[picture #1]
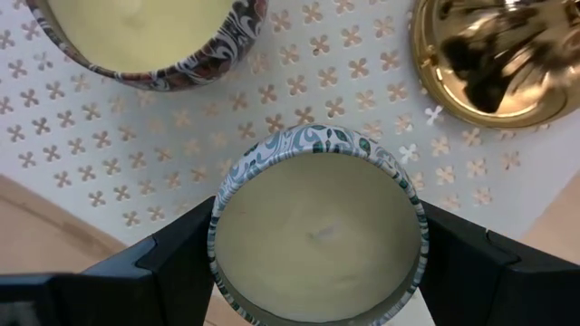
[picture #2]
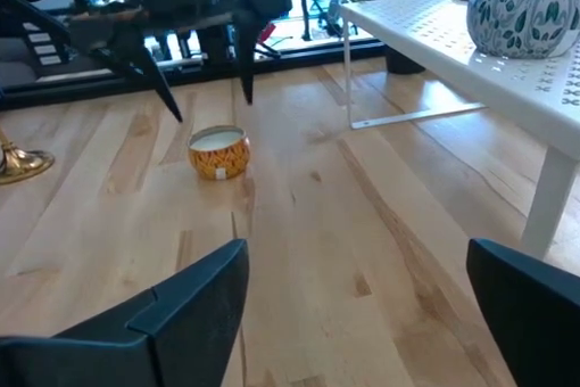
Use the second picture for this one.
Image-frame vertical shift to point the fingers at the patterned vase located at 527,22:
up
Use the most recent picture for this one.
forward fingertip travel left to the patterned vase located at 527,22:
102 millimeters
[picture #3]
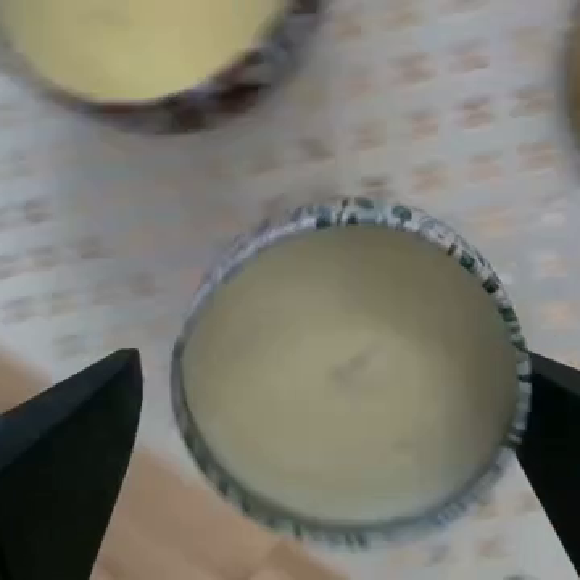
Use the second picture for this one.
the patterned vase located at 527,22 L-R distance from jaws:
right: 85 millimeters
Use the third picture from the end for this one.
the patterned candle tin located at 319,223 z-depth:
86 millimeters
